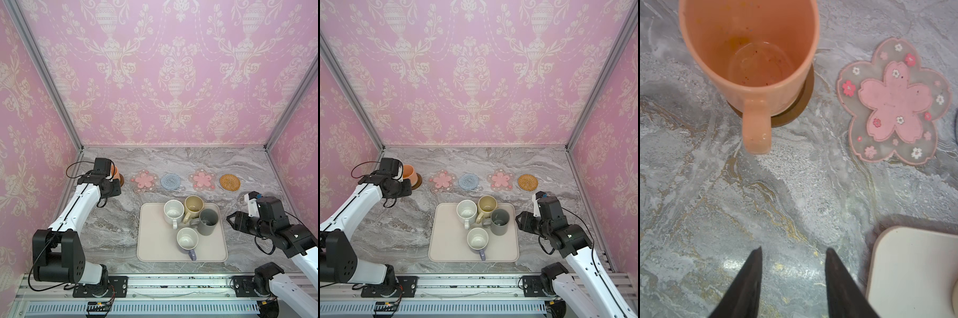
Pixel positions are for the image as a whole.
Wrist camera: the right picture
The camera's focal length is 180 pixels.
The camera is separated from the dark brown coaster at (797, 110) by 210 mm.
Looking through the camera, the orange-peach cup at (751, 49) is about 195 mm away.
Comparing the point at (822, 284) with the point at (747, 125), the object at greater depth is the point at (822, 284).
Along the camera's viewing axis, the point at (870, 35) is 232 mm out.
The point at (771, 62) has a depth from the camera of 198 mm.
